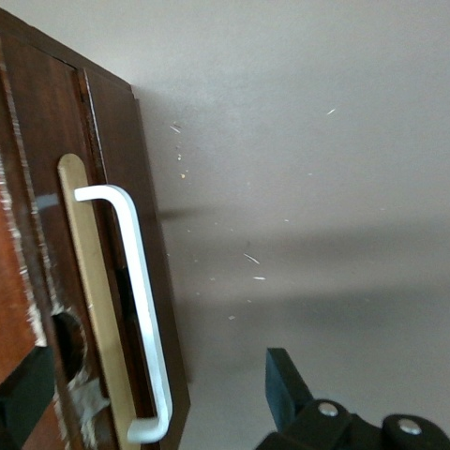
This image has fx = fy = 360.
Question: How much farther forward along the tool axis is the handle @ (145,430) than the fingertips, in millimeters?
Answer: about 55 mm

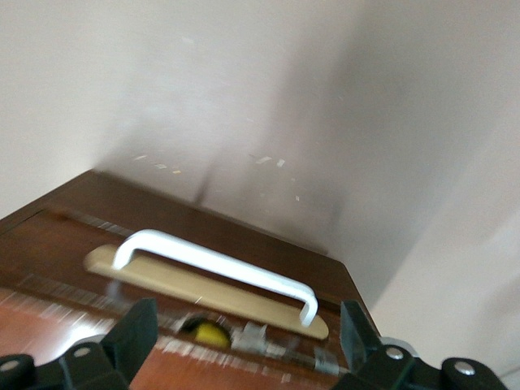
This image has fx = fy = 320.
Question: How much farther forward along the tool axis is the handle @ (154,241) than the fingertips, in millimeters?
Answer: about 70 mm

